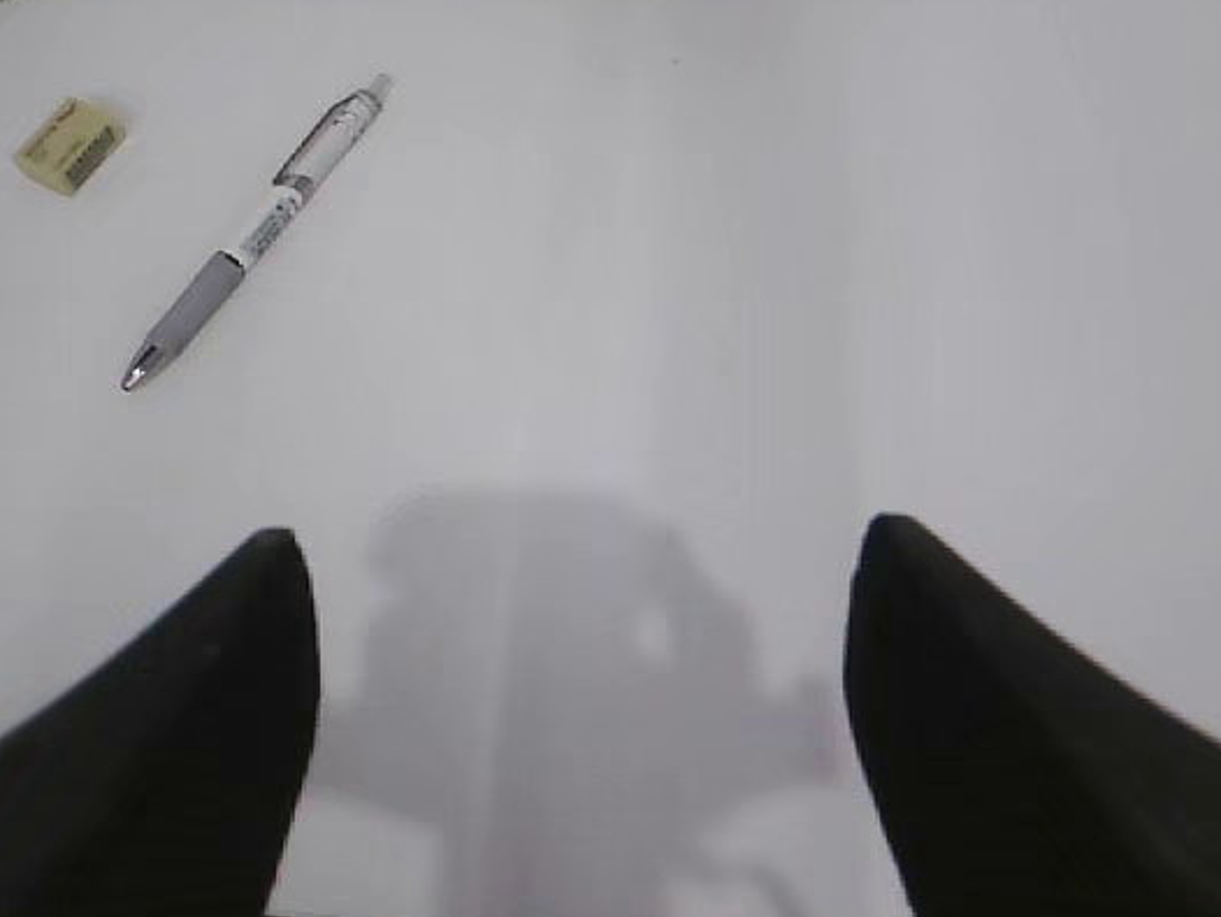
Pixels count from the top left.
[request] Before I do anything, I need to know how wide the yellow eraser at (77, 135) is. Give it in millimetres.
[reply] 22
